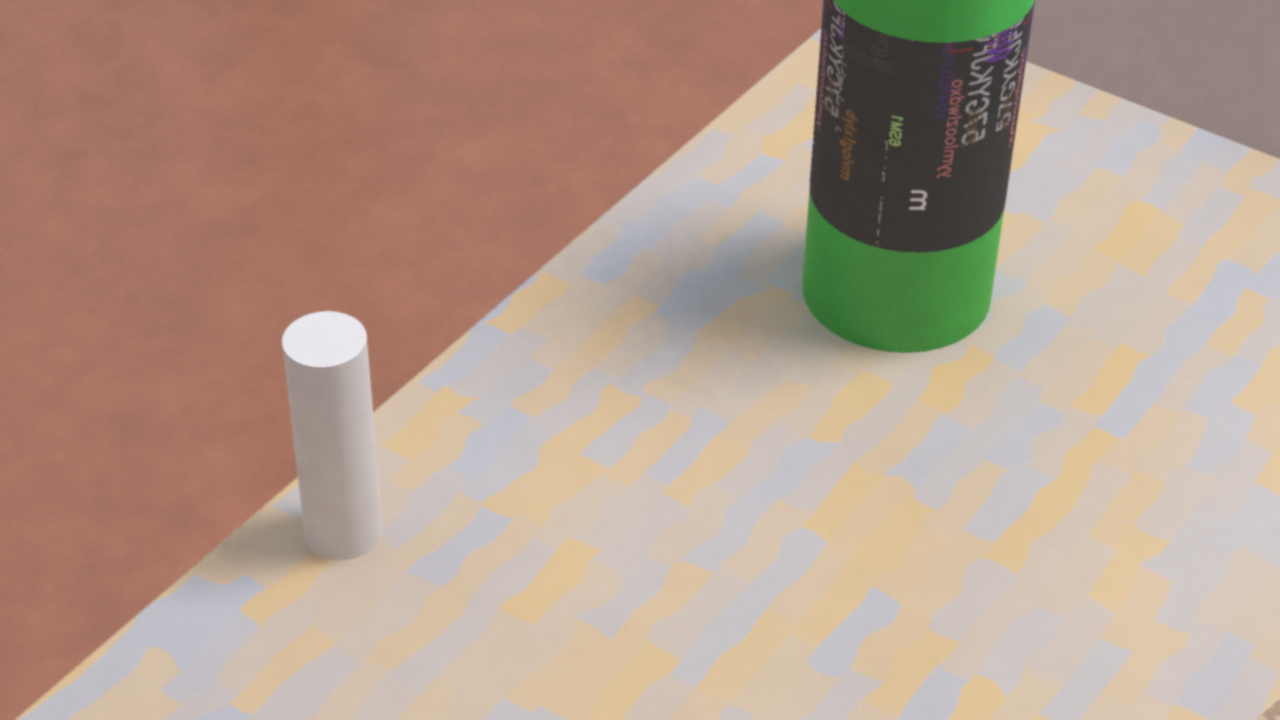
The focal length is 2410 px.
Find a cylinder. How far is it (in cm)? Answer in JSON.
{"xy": [333, 434], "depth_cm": 64.1}
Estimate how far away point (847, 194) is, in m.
0.711
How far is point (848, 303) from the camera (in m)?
0.736
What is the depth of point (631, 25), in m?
2.420
